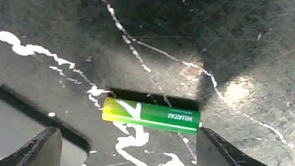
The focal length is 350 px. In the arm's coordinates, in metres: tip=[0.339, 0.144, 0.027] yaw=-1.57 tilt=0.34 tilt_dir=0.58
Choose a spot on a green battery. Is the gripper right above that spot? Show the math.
Green battery: at (151, 115)
Spot straight below the gripper: (133, 127)
Error right in the image ≈ 0.007 m
Error up in the image ≈ 0.006 m
Image right, in the arm's axes = (cos(yaw), sin(yaw)) = (cos(-1.57), sin(-1.57)) = (0.001, -1.000)
Image up, in the arm's axes = (-sin(yaw), cos(yaw)) = (1.000, 0.001)
Move = error right × image right + error up × image up = 0.007 × (0.001, -1.000) + 0.006 × (1.000, 0.001) = (0.006, -0.007) m
Goal = tip + move = (0.339, 0.144) + (0.006, -0.007) = (0.345, 0.137) m
Length of the move = √(0.006² + (-0.007)²) = 0.009 m
Lined up (within 0.02 m)? 0.009 < 0.02, so yes
